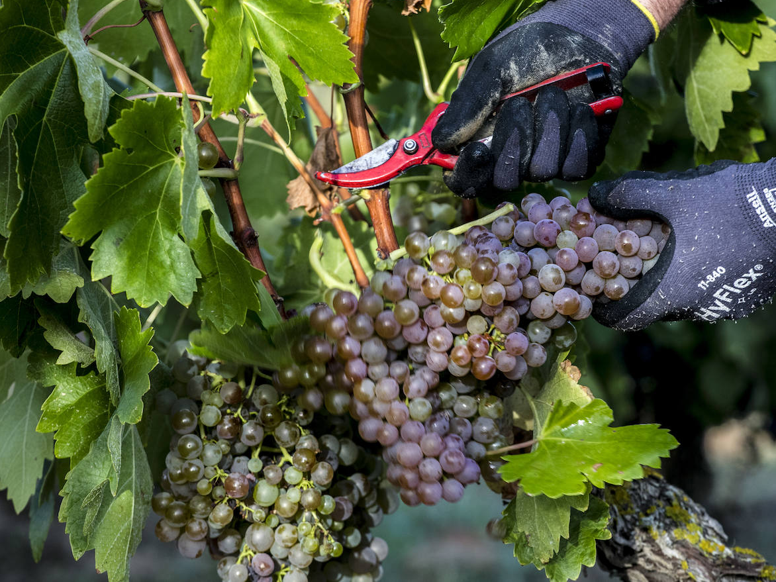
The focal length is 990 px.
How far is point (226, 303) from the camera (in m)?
0.60
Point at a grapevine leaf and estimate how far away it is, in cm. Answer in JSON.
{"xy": [216, 253], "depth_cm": 58.7}
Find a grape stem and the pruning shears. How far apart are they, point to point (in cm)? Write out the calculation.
Grape stem: at (322, 203), depth ≈ 70.0 cm
Pruning shears: at (426, 149), depth ≈ 65.4 cm
Difference across the image ≈ 8.0 cm
Depth difference = 70.0 - 65.4 = 4.6 cm
Total distance = √(difference across the image² + depth difference²) = √(8.0² + 4.6²) = 9.2 cm
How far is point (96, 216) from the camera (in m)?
0.56
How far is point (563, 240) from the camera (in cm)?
62.0
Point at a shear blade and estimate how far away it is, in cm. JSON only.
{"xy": [370, 158], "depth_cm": 65.1}
